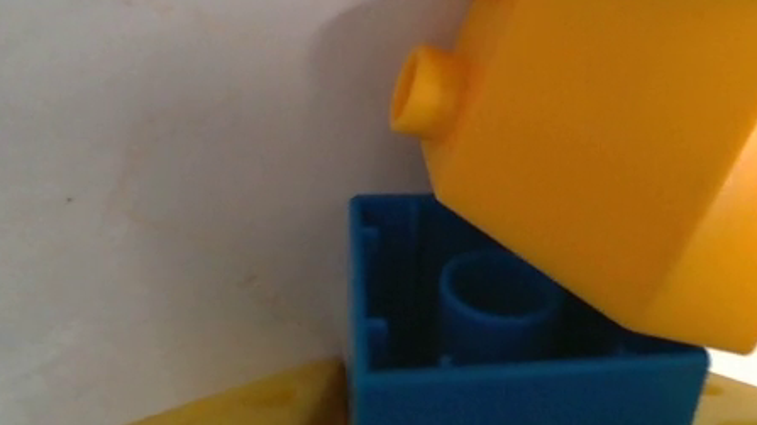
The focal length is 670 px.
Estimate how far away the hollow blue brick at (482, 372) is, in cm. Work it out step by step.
Actual size ≈ 3.2 cm
Endpoints: (349, 372), (707, 372)
Size in pixels = 707 - 349 = 358 px
Distance = focal length × actual size / size in pixels = 670 × 3.2 / 358 = 6.0 cm
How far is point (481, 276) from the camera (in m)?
0.07
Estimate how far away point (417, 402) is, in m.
0.06
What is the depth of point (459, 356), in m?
0.07
